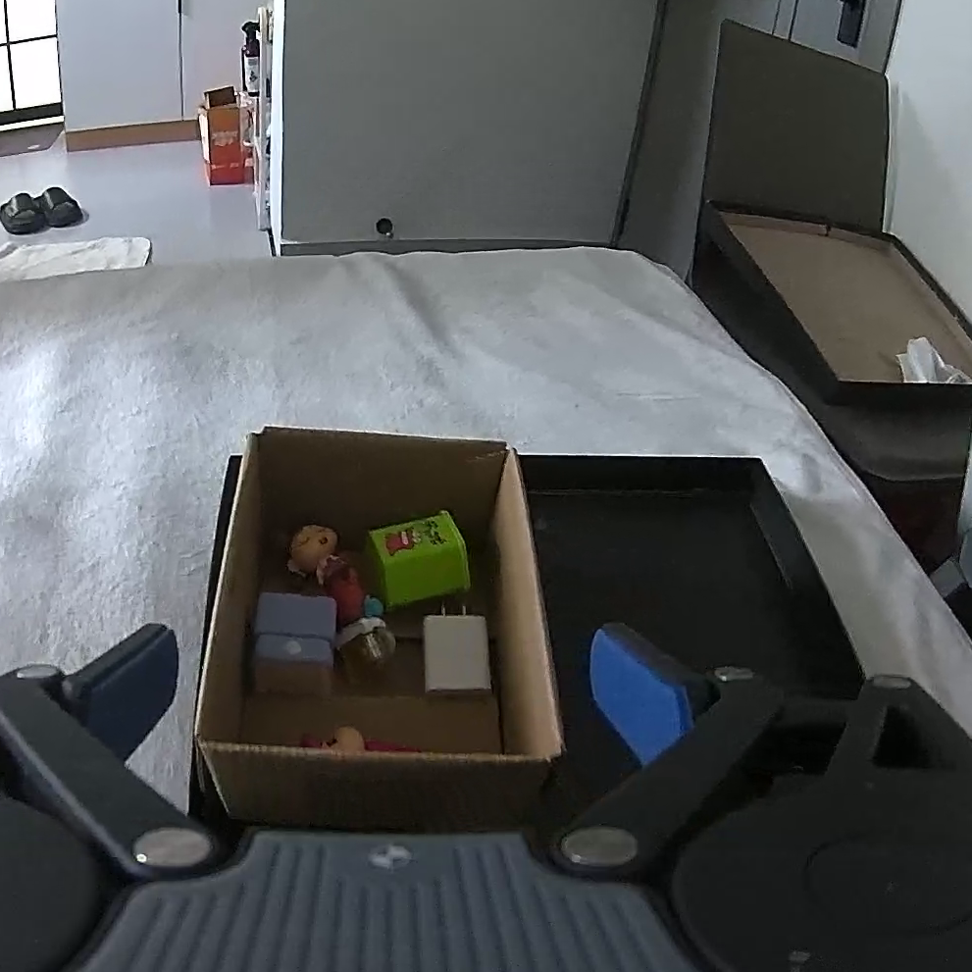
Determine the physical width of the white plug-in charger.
3.5 cm
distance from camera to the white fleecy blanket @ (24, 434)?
54.9 cm
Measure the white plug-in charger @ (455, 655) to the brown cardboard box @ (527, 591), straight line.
6.3 cm
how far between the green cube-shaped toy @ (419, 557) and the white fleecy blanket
35.9 cm
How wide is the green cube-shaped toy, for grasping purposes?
5.7 cm
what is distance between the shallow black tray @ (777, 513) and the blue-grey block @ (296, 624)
36.0 cm
